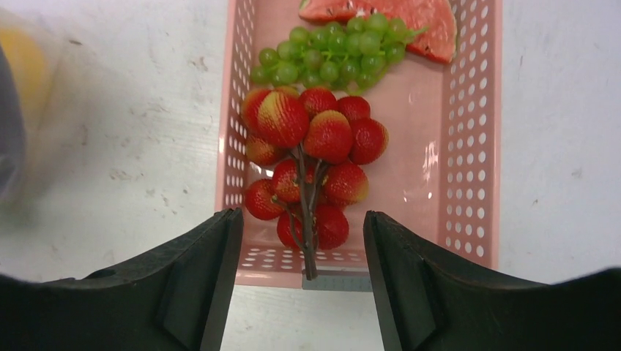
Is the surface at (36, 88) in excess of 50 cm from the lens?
no
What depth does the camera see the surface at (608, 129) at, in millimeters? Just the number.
330
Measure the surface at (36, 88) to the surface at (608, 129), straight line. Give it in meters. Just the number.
0.58
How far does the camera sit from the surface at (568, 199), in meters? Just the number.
0.32
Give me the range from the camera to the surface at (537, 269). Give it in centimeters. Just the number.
32
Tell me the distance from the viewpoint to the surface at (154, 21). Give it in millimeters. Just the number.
316
